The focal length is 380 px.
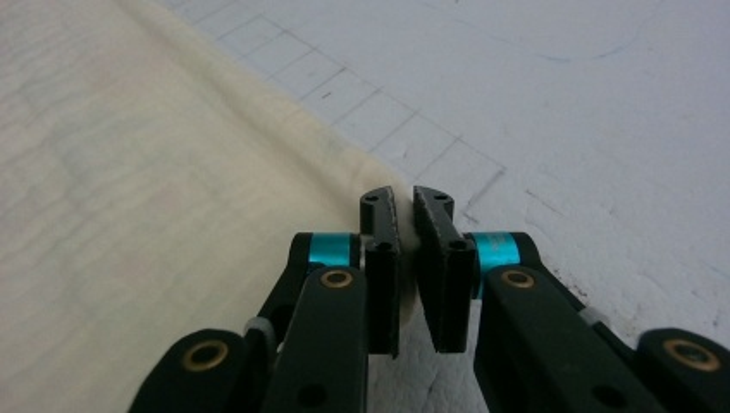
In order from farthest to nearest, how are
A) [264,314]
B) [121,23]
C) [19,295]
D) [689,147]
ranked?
[121,23] → [689,147] → [19,295] → [264,314]

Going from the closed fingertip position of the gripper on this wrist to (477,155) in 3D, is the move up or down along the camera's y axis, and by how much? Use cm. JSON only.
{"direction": "up", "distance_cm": 2.4}

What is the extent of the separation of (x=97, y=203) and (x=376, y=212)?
4.00 inches

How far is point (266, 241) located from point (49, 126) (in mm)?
107

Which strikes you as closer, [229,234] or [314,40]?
[229,234]

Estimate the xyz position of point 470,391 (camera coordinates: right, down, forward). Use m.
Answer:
(0.027, 0.047, 0.094)

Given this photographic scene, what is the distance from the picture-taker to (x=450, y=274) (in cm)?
7.4

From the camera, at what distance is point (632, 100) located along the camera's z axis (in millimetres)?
145

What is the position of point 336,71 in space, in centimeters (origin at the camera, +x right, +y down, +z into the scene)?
(-1.2, -5.7, 15.8)

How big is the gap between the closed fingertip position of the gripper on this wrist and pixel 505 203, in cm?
3.9

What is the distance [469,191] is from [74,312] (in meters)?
0.125

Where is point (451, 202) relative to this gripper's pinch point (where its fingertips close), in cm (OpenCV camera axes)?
(1.3, -0.7, -1.8)

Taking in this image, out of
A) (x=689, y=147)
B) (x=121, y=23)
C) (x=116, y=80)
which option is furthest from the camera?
(x=121, y=23)

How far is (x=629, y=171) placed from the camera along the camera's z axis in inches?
5.02

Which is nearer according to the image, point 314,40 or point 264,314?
point 264,314

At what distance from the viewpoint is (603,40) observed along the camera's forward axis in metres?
0.164

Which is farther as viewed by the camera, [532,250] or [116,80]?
[116,80]

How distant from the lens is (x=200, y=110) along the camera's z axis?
14.8 cm

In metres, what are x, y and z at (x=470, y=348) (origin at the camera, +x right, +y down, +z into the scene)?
(0.026, 0.035, 0.090)

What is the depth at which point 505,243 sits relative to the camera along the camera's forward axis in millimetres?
80

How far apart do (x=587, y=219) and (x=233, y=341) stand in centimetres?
11.1

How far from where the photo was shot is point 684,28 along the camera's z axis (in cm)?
16.6

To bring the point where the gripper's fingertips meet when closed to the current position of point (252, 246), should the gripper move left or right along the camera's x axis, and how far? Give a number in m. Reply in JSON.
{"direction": "left", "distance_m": 0.044}

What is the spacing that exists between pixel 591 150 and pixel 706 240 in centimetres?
4.3

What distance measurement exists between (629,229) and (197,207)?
13.9 centimetres

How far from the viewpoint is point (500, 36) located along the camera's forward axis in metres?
0.167

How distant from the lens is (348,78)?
15.5cm
